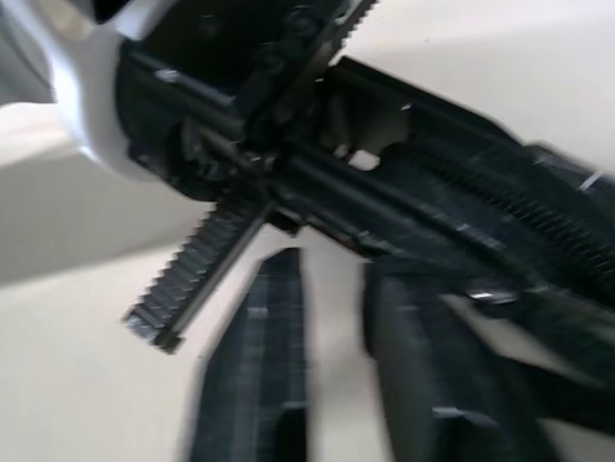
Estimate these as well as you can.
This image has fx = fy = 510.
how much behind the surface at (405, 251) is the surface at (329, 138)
2.9 cm
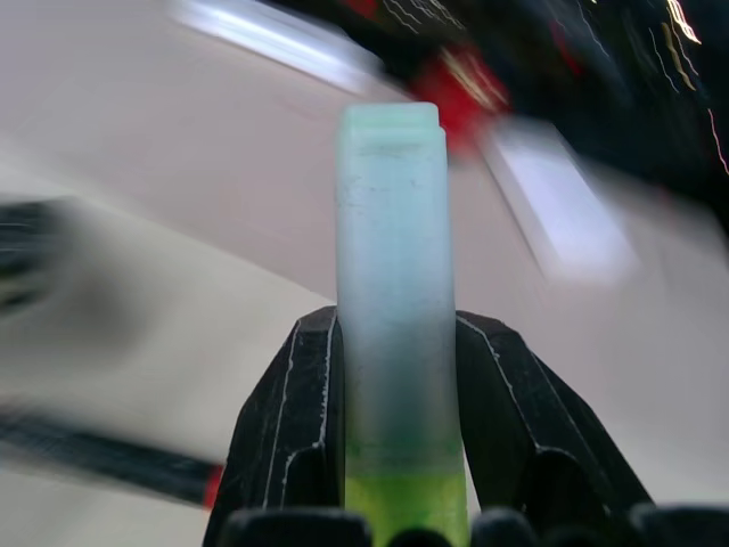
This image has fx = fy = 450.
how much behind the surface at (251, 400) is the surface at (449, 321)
2.1 cm
